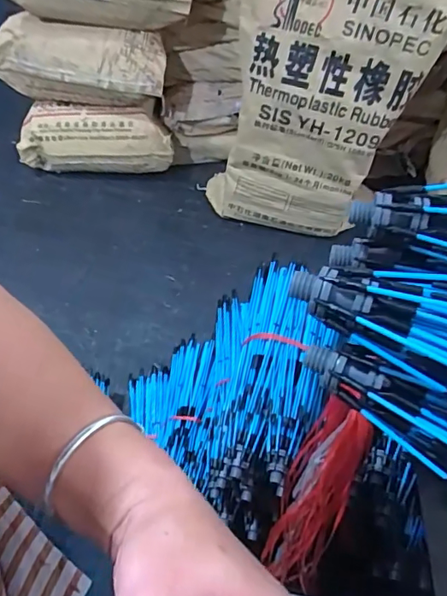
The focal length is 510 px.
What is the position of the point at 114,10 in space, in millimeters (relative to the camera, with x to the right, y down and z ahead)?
(-294, -776, 1337)

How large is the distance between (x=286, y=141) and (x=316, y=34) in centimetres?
26.6

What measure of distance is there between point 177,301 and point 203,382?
456 millimetres

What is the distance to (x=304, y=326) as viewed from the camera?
710 mm

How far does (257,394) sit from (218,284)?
740 mm

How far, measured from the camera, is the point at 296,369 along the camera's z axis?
0.692 meters

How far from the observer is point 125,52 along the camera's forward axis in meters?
1.464

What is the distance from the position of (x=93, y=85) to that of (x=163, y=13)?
0.990ft

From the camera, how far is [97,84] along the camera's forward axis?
1493 millimetres

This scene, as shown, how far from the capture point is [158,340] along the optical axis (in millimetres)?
1270

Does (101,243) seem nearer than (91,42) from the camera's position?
No

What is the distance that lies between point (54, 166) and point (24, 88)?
0.865 ft

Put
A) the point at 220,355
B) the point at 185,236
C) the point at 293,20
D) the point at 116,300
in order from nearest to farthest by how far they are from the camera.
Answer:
the point at 220,355
the point at 293,20
the point at 116,300
the point at 185,236

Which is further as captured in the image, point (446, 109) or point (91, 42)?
point (446, 109)

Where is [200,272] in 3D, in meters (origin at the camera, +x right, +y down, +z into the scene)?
(-0.069, -0.073, 1.456)

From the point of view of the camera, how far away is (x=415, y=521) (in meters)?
0.667

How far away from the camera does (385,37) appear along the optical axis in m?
1.075

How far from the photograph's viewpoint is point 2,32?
4.750ft

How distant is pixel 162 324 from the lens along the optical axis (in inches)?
51.52

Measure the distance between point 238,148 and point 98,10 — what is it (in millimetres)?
534

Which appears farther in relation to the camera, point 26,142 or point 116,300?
point 26,142

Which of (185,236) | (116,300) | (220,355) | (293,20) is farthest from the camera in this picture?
(185,236)

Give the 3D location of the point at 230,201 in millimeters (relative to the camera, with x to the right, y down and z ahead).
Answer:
(17, -291, 1525)
